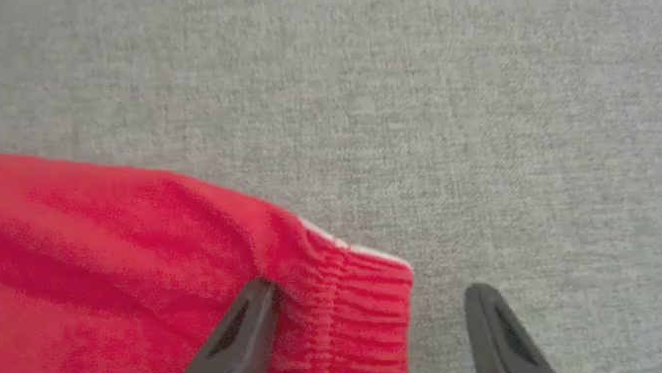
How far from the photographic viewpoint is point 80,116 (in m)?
0.12

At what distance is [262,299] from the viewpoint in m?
0.10

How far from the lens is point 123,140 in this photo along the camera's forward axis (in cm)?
12.0

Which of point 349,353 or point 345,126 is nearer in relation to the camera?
point 349,353

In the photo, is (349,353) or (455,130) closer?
(349,353)

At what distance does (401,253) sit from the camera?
11.0 cm

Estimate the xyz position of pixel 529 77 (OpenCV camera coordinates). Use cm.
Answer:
(5.1, -2.7, 12.6)

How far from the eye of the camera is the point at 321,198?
114mm

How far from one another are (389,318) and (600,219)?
5.7 centimetres

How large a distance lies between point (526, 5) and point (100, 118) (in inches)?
4.43

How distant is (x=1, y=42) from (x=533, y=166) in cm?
13.7

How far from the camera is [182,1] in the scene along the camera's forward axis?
134mm

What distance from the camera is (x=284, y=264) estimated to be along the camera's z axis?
0.339 feet

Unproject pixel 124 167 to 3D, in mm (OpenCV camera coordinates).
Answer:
(-47, -4, 115)

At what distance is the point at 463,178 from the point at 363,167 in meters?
0.02

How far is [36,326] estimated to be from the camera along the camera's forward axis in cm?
10.6

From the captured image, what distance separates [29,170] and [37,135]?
1.1 cm

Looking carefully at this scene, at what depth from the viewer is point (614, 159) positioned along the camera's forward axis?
4.67 inches

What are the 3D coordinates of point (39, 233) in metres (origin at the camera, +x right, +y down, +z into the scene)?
(-0.062, 0.010, 0.106)

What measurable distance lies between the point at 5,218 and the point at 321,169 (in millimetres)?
69
